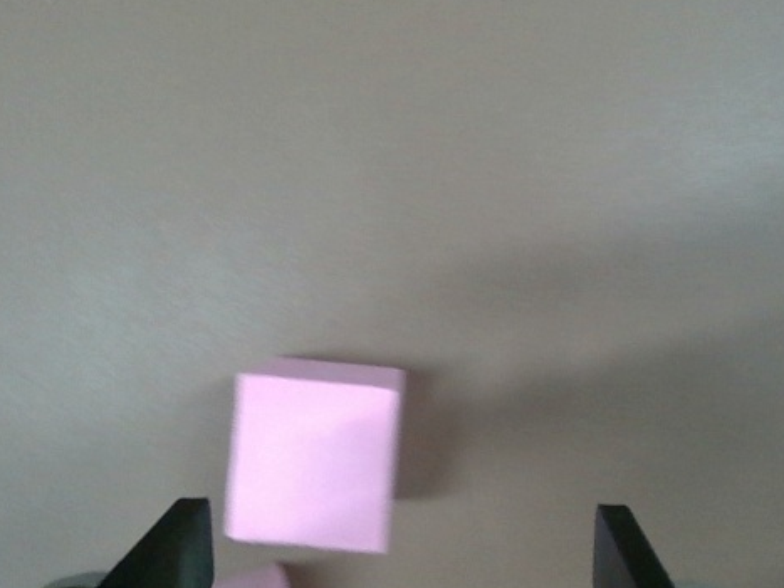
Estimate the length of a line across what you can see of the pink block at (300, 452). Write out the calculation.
Physical span ≈ 5.9 cm
Opposite edges: (232, 446), (393, 461)
Span in the image = √((393 - 232)² + (461 - 446)²) = 162 px
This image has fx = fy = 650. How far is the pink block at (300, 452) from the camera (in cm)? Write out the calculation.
Distance = focal length × physical span / span in the image = 650 × 5.9 / 162 = 23.7 cm
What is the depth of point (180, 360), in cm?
29.8
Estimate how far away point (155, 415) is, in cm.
29.7
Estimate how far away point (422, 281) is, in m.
0.304
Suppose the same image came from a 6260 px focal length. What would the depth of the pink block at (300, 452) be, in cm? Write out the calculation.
Distance = focal length × physical span / span in the image = 6260 × 5.9 / 162 = 228.0 cm
